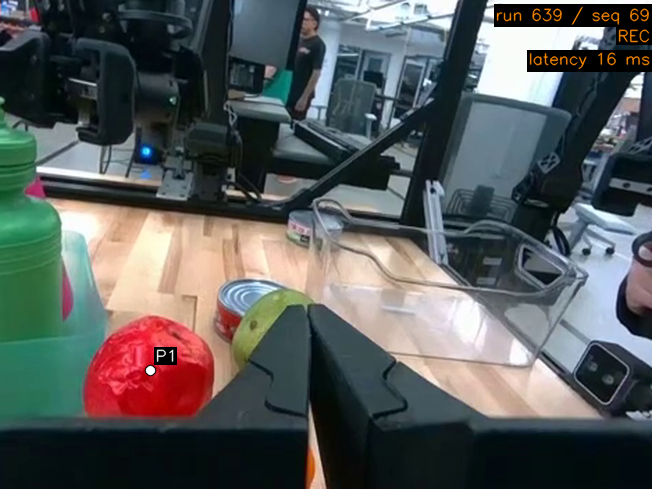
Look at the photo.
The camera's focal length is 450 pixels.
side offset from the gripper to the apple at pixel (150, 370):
Left: 77 millimetres
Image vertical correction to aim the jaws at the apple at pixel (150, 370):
Down
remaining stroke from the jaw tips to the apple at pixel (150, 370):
120 millimetres
